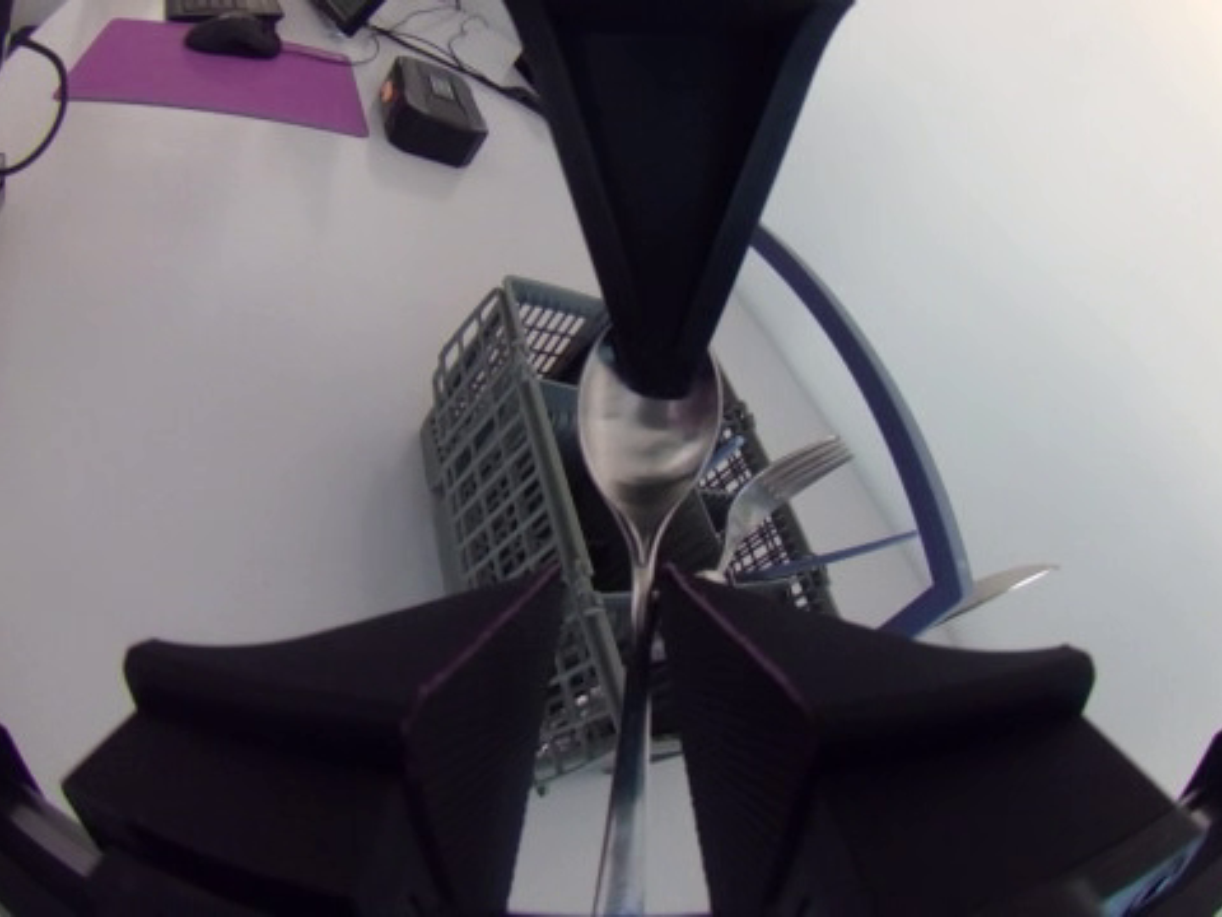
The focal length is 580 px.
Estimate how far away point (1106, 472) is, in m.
0.497
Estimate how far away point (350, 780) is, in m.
0.038
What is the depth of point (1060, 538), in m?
0.536
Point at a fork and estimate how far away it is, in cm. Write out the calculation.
Location: (813, 459)
Edge pixels: (724, 539), (836, 436)
Size in the image = √((836 - 724)² + (539 - 436)²) = 152 px
True size ≈ 6.4 cm
Depth = focal length · true size / size in the image = 580 · 6.4 / 152 = 24.4 cm
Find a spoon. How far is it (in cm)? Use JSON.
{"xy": [645, 434], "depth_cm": 10.7}
